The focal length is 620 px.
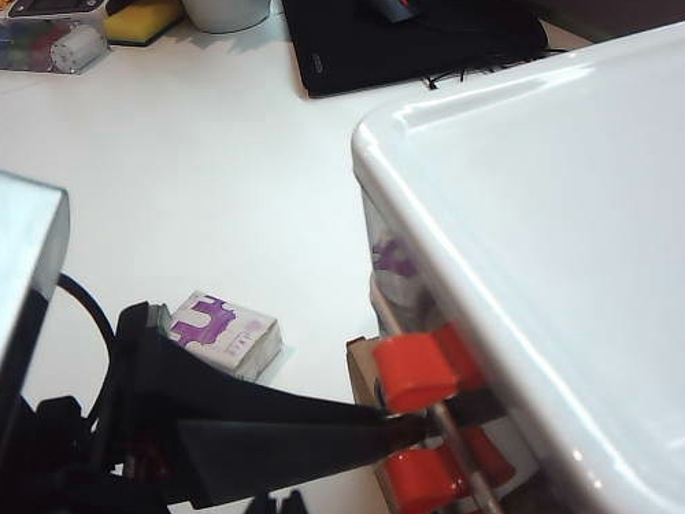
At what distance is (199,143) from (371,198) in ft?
1.78

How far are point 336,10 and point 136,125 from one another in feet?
1.06

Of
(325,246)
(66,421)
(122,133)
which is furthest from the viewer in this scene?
(122,133)

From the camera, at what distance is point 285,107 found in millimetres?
712

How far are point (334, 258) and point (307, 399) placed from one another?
13.05 inches

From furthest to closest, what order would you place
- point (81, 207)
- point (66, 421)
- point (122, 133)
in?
point (122, 133)
point (81, 207)
point (66, 421)

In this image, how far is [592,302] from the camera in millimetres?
121

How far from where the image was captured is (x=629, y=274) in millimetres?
126

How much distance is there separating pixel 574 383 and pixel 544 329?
0.01 metres

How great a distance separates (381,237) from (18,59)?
880 mm

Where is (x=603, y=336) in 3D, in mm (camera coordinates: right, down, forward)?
(48, 15, 114)

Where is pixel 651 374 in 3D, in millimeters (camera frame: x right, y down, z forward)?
(53, 20, 107)

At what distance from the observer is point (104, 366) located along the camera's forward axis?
44.8 cm

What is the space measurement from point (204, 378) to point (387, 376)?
0.202 feet

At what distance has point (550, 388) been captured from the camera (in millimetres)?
106

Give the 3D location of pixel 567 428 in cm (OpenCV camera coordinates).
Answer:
(3.6, 2.8, 10.0)

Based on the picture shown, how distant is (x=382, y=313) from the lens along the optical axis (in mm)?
202

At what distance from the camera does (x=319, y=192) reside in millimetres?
581

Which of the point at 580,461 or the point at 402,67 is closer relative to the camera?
the point at 580,461

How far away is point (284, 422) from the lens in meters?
0.17

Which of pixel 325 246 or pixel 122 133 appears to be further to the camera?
pixel 122 133

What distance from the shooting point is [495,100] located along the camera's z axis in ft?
0.58

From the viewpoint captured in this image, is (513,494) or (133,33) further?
(133,33)
